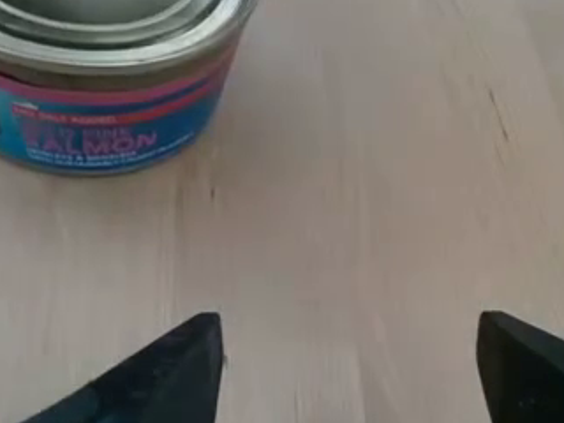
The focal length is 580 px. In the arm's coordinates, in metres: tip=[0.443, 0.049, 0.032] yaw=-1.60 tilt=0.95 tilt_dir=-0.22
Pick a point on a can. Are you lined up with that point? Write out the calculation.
Can: at (76, 27)
Where the gripper would land if it went straight down: (301, 403)
Gap right in the image ≈ -0.061 m
Gap up in the image ≈ 0.062 m
Image right, in the arm's axes = (cos(yaw), sin(yaw)) = (cos(-1.60), sin(-1.60)) = (-0.029, -1.000)
Image up, in the arm's axes = (-sin(yaw), cos(yaw)) = (1.000, -0.029)
Move = gap right * image right + gap up * image up = -0.061 * (-0.029, -1.000) + 0.062 * (1.000, -0.029) = (0.064, 0.059) m
Goal = tip + move = (0.443, 0.049) + (0.064, 0.059) = (0.507, 0.108) m
Distance to move = sqrt(0.064^2 + 0.059^2) = 0.087 m
Lined up (within 0.02 m)? 0.087 >= 0.02, so no
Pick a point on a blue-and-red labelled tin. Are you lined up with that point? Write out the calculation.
Blue-and-red labelled tin: at (60, 129)
Where the gripper would land if it went straight down: (301, 403)
Gap right in the image ≈ -0.064 m
Gap up in the image ≈ 0.051 m
Image right, in the arm's axes = (cos(yaw), sin(yaw)) = (cos(-1.60), sin(-1.60)) = (-0.029, -1.000)
Image up, in the arm's axes = (-sin(yaw), cos(yaw)) = (1.000, -0.029)
Move = gap right * image right + gap up * image up = -0.064 * (-0.029, -1.000) + 0.051 * (1.000, -0.029) = (0.053, 0.063) m
Goal = tip + move = (0.443, 0.049) + (0.053, 0.063) = (0.496, 0.112) m
Distance to move = sqrt(0.053^2 + 0.063^2) = 0.082 m
Lined up (within 0.02 m)? 0.082 >= 0.02, so no
